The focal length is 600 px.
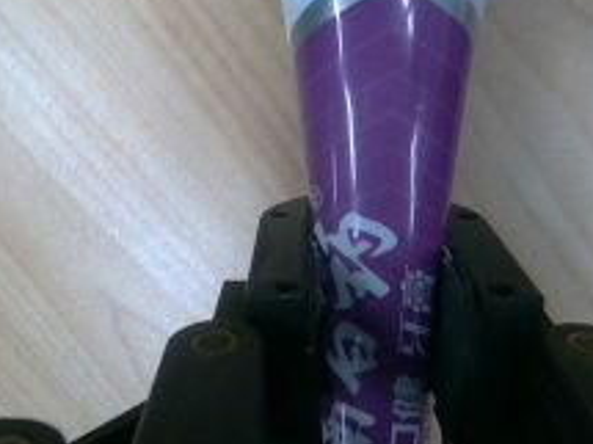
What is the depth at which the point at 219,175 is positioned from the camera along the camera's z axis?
0.462 feet

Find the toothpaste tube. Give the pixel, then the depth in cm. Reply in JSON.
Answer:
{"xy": [382, 100], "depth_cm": 6.9}

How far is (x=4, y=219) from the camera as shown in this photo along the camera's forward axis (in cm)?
14.4

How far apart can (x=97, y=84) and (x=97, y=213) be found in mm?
30

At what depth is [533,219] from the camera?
0.140 metres

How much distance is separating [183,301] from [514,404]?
0.089 metres

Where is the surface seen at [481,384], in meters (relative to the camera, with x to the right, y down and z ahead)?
(0.023, 0.021, 0.075)

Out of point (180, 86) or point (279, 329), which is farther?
point (180, 86)

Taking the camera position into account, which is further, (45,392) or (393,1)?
(45,392)

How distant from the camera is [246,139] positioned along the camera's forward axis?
13.9 cm

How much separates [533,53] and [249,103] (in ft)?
0.215

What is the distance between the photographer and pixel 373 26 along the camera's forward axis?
0.221 ft

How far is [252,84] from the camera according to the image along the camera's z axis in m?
0.137

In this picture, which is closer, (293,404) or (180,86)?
(293,404)

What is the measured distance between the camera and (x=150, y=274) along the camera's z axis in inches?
5.70

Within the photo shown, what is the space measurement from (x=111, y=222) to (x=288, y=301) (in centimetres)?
8.3

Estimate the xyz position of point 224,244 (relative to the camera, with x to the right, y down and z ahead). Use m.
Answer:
(-0.017, 0.005, 0.143)

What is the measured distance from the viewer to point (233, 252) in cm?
14.4
